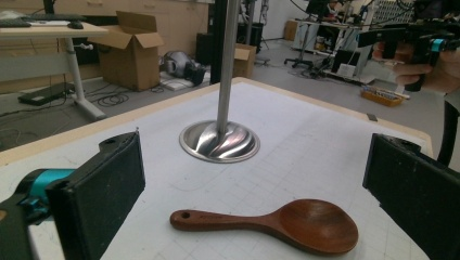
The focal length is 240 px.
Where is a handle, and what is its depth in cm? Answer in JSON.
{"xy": [189, 220], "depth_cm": 26.0}
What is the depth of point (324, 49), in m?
4.170
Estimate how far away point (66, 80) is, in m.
2.132
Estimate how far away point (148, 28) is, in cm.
221.2
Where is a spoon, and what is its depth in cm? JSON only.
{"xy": [308, 223], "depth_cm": 27.6}
